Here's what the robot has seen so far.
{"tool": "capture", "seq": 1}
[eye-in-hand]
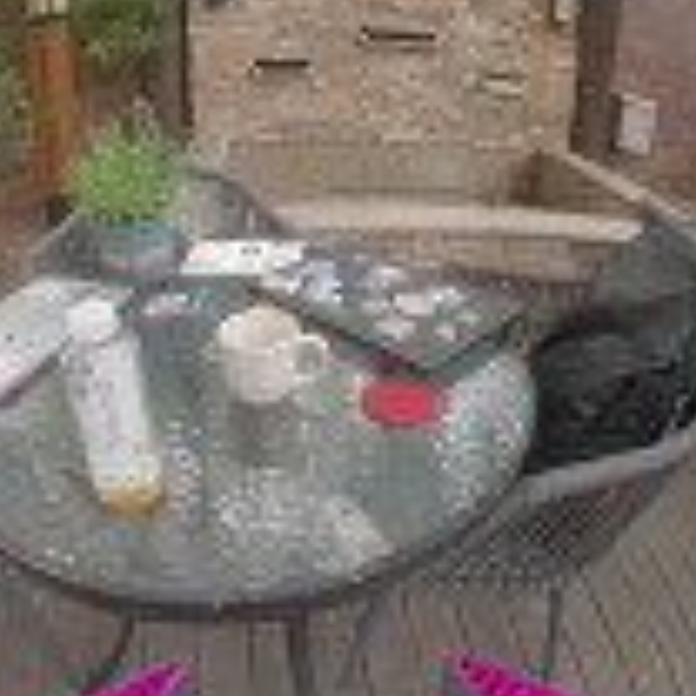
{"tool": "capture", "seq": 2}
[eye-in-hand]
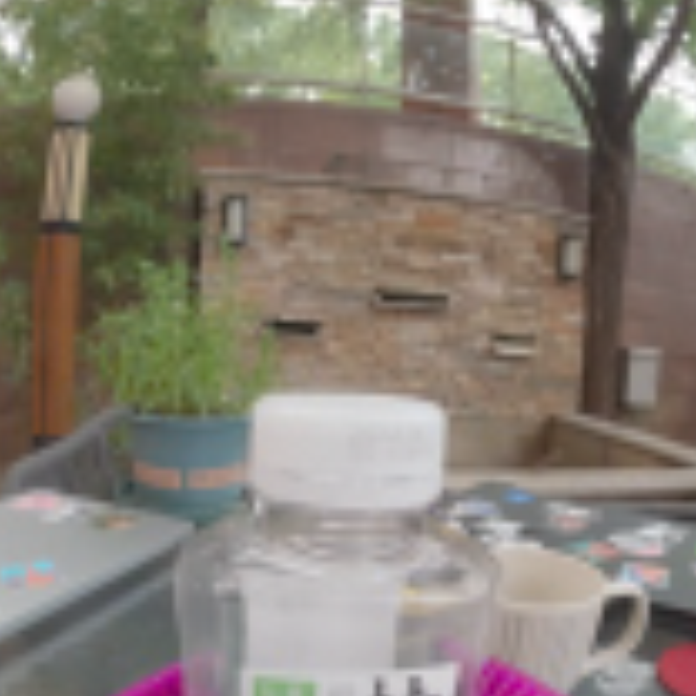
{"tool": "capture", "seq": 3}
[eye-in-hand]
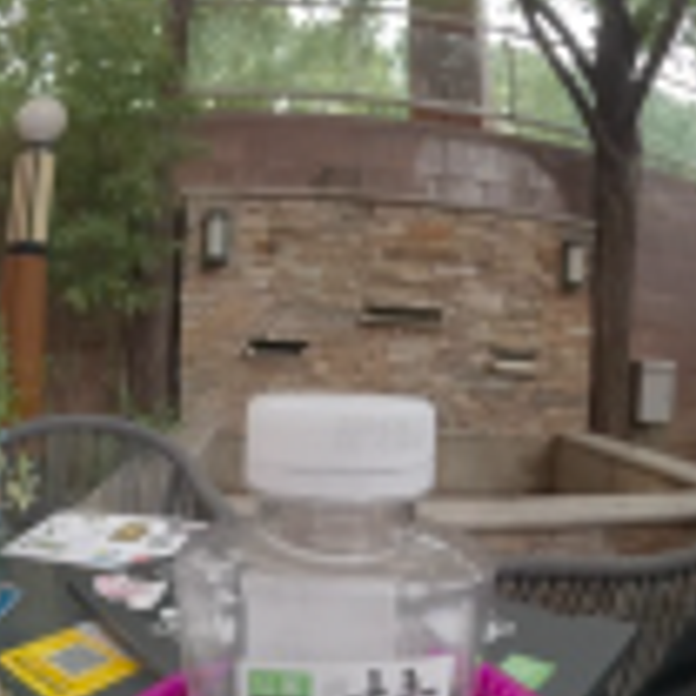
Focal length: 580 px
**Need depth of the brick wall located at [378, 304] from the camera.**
About 3.40 m

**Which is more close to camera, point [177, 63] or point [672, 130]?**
Point [177, 63]

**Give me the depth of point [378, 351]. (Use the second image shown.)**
About 3.55 m

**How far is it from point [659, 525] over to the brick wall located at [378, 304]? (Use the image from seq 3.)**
About 2.08 m

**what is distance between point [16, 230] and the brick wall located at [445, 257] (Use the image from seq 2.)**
About 2.51 m

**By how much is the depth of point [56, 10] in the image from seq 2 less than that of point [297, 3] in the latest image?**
0.79 m

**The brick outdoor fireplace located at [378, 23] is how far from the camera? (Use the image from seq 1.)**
About 3.24 m

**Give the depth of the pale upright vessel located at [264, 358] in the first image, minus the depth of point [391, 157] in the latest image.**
-2.82 m

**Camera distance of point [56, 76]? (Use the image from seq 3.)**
About 2.70 m

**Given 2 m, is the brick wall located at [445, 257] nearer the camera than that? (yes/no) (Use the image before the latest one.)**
No

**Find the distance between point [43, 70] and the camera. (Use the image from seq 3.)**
About 2.69 m

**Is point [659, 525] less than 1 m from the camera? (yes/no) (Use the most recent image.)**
No

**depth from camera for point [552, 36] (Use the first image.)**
About 3.36 m

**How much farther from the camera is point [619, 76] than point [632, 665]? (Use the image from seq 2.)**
About 3.20 m

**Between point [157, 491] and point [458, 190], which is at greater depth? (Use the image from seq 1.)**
Point [458, 190]

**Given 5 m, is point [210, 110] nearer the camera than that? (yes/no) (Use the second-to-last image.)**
Yes

